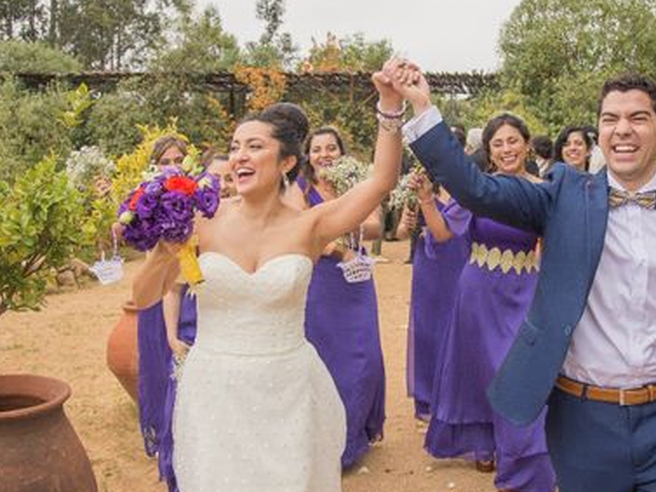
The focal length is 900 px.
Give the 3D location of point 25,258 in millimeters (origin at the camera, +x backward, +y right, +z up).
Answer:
(-4316, -1418, -54)

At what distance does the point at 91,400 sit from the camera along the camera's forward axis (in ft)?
27.4

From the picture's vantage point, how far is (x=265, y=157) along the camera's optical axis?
3.86m

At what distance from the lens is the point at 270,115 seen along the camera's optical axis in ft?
13.4

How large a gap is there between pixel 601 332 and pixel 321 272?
3127mm

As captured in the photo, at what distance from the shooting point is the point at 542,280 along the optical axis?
3.31 metres

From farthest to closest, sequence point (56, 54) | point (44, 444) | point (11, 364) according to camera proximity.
1. point (56, 54)
2. point (11, 364)
3. point (44, 444)

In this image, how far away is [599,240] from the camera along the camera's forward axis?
10.4 ft

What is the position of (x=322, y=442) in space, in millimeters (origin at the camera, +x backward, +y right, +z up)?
(-3799, -19, -821)

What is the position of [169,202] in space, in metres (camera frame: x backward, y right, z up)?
(-3.36, -0.58, 0.16)

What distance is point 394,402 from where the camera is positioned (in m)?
8.23

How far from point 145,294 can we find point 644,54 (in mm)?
23576

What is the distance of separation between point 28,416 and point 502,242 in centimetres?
322

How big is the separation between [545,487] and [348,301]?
5.82 ft

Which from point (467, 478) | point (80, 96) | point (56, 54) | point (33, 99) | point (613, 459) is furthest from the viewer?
point (56, 54)

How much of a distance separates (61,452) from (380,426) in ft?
10.1

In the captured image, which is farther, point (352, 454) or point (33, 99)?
point (33, 99)

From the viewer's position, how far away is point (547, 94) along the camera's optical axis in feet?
79.9

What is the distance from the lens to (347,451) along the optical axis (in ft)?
20.9

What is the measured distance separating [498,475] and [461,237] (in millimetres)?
1962

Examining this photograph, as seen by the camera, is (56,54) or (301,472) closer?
(301,472)

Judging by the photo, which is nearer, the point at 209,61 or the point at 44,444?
the point at 44,444

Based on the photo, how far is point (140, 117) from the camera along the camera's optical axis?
23.1 metres
